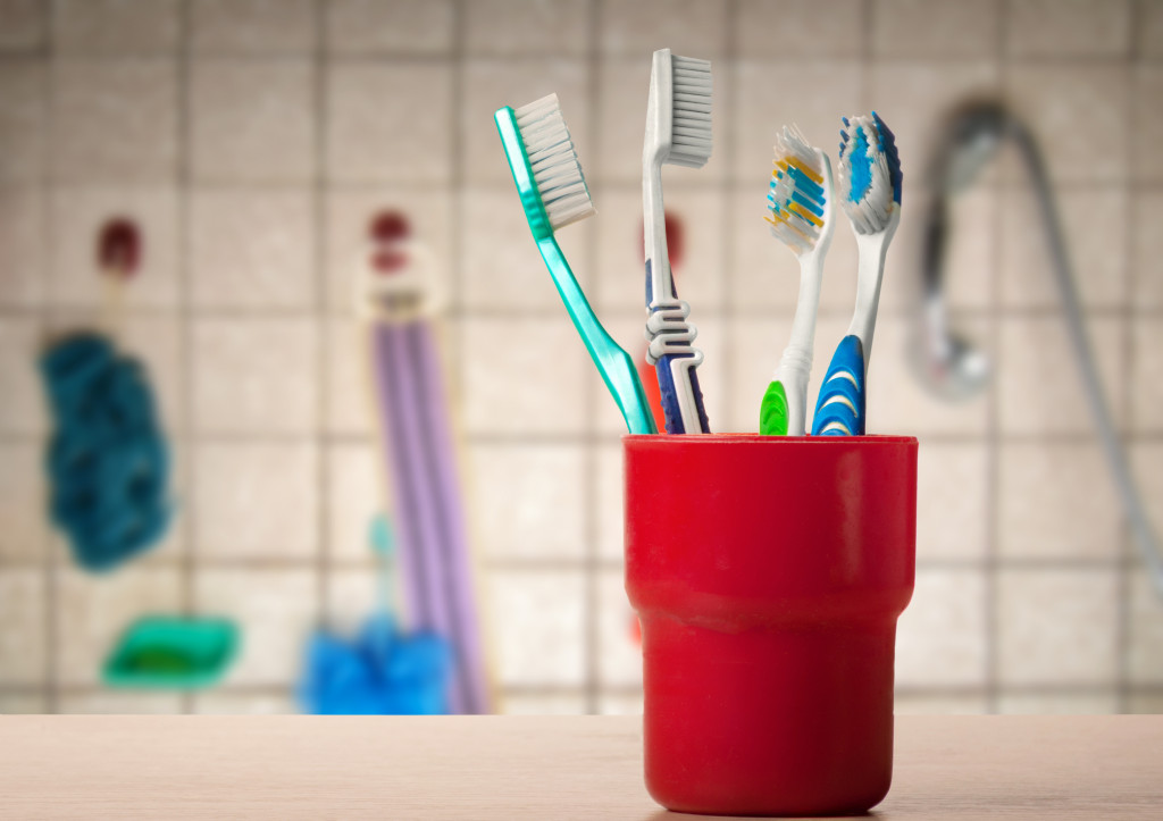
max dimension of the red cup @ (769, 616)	94 mm
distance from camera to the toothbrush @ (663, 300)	369 mm
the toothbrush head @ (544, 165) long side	33 mm
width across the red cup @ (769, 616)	64 mm
